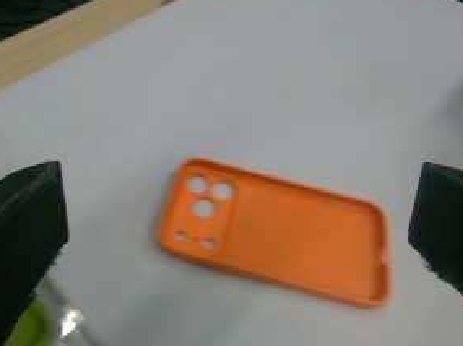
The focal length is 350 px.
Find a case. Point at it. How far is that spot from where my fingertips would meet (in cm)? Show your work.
Where the fingertips would meet: pixel (238, 171), depth ~ 11.2 cm
Case: pixel (272, 231), depth ~ 24.3 cm
Forward = object depth - fingertip depth = 24.3 - 11.2 = 13.1 cm
Right of the fingertips ~ 3.6 cm
Down from the fingertips ~ 4.9 cm
Straight-line distance = sqrt(forward**2 + right**2 + down**2) = sqrt(13.1**2 + 3.6**2 + 4.9**2) = 14.4 cm
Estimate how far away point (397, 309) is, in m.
0.217
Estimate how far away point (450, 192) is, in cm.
7.5
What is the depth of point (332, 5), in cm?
42.5
